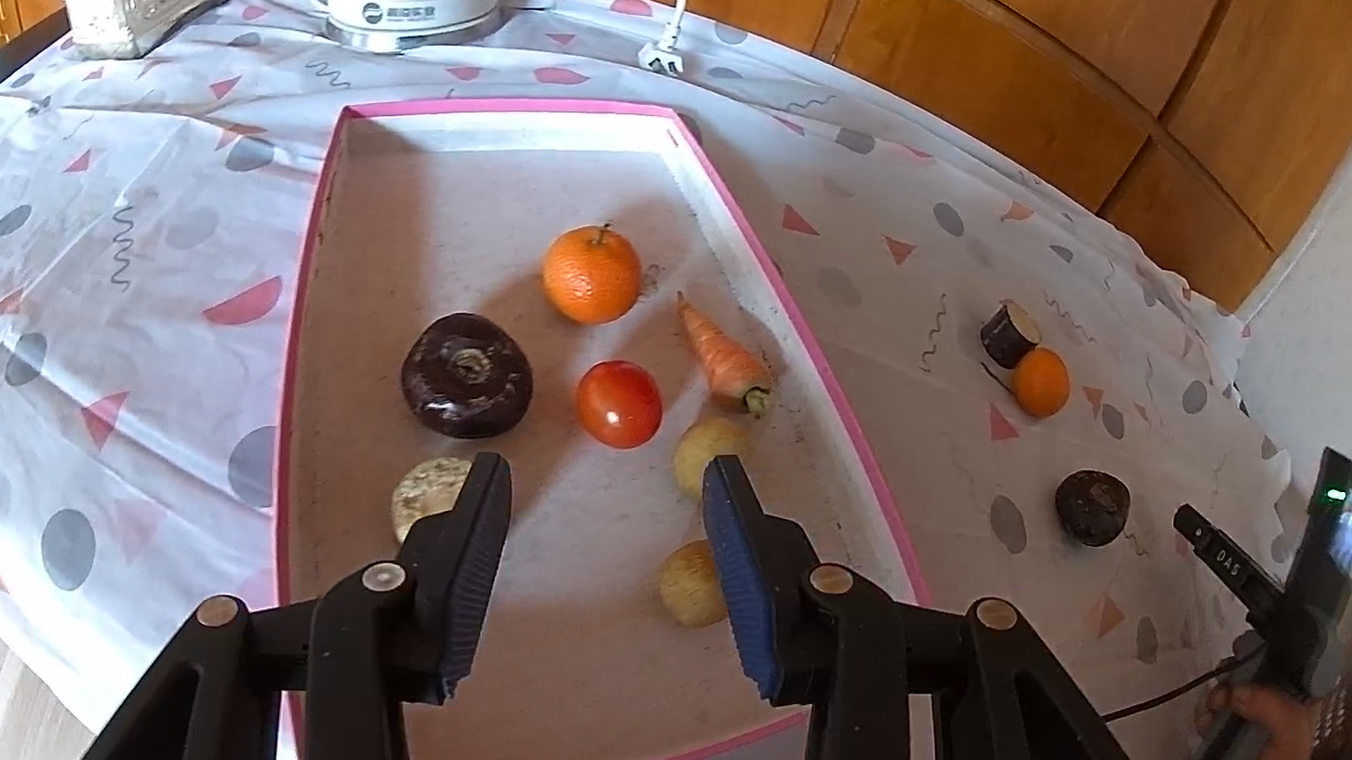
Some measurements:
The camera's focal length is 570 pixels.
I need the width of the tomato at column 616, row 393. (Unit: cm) 2.8 centimetres
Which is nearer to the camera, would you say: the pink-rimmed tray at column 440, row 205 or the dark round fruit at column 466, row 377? the dark round fruit
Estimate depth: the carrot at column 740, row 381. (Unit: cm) 20.5 centimetres
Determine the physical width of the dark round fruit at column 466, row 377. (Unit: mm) 44 millimetres
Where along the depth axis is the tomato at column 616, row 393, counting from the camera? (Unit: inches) 7.3 inches
